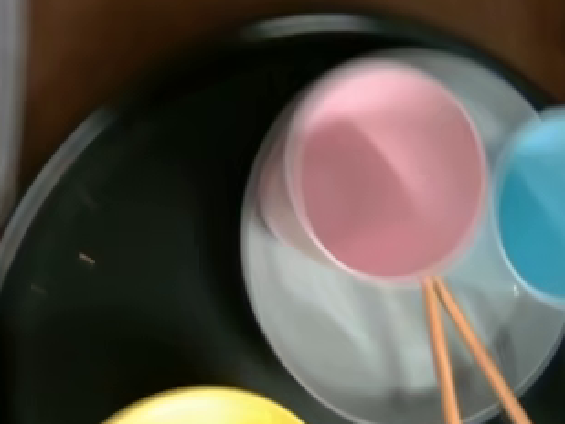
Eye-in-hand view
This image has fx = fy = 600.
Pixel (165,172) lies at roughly 0.28 metres from the camera.
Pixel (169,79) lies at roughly 0.26 metres from the camera.
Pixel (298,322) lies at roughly 0.29 metres from the camera.
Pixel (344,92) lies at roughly 0.22 metres from the camera.
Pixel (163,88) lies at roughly 0.27 metres from the camera.
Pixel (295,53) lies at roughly 0.29 metres from the camera.
